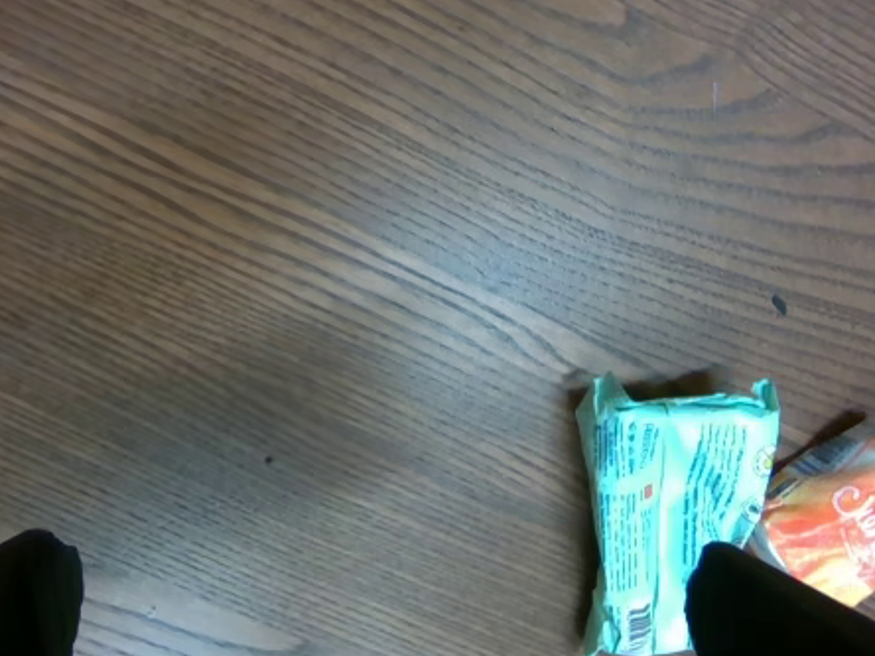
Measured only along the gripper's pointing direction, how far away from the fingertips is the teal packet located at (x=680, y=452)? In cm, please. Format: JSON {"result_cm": 12.1}
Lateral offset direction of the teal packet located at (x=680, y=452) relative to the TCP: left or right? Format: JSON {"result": "right"}
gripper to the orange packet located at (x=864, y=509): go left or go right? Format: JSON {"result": "right"}
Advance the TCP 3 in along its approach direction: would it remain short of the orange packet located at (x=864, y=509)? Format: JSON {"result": true}
